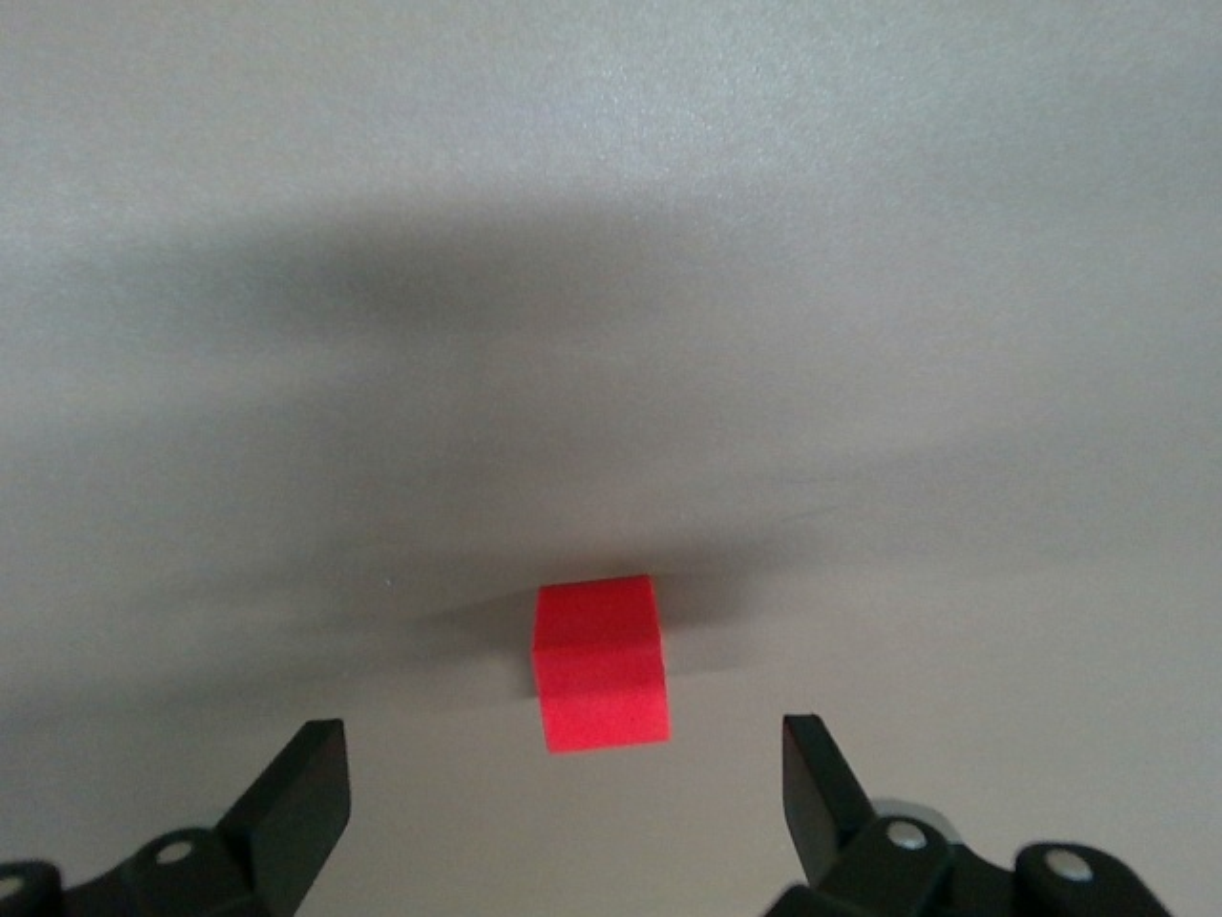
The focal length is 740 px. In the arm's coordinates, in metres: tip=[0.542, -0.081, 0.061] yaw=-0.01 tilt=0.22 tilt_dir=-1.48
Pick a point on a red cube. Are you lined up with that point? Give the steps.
Red cube: at (600, 669)
Going straight down, the gripper lands at: (570, 636)
Gap right in the picture ≈ 0.008 m
Gap up in the picture ≈ -0.008 m
Picture right, in the arm's axes = (cos(yaw), sin(yaw)) = (cos(-0.01), sin(-0.01)) = (1.000, -0.010)
Picture up, in the arm's axes = (-sin(yaw), cos(yaw)) = (0.010, 1.000)
Move = gap right × picture right + gap up × picture up = 0.008 × (1.000, -0.010) + (-0.008) × (0.010, 1.000) = (0.008, -0.008) m
Target = tip + move = (0.542, -0.081) + (0.008, -0.008) = (0.550, -0.089) m
Distance to move = √(0.008² + (-0.008)²) = 0.011 m
Lined up (within 0.02 m)? 0.011 < 0.02, so yes
